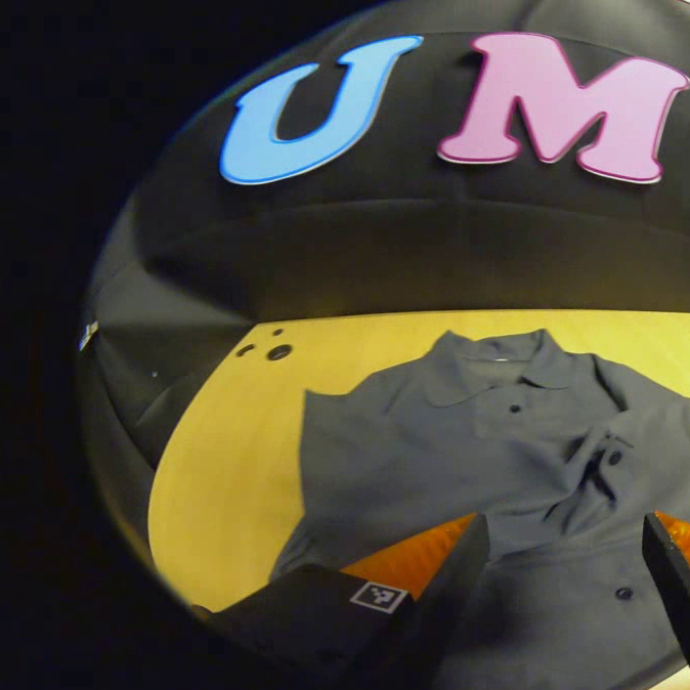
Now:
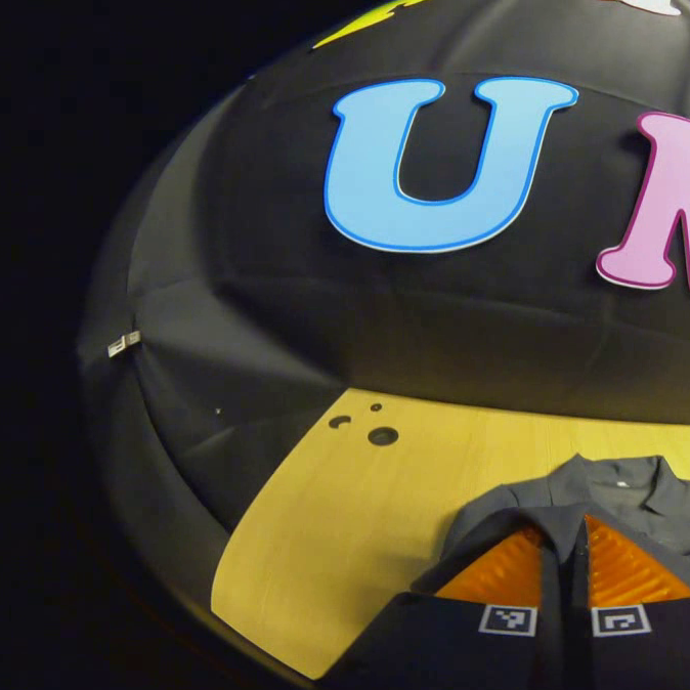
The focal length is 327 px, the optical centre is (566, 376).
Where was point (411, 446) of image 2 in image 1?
[301, 356]
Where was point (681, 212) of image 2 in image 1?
[517, 98]
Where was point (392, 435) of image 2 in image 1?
[287, 350]
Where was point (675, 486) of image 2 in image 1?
[560, 358]
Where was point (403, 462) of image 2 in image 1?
[293, 371]
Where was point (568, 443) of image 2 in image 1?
[450, 333]
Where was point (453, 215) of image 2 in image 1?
[313, 143]
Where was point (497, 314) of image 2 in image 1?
[360, 215]
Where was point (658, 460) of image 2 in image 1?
[542, 333]
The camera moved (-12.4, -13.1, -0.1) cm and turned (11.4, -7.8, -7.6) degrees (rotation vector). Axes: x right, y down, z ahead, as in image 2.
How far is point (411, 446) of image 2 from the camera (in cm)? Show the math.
Match in image 1: (301, 356)
Lens distortion: too large to triangulate
Estimated depth ~ 48.5 cm
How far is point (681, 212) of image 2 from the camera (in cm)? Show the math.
Match in image 1: (517, 98)
Lens distortion: too large to triangulate
Estimated depth ~ 36.8 cm
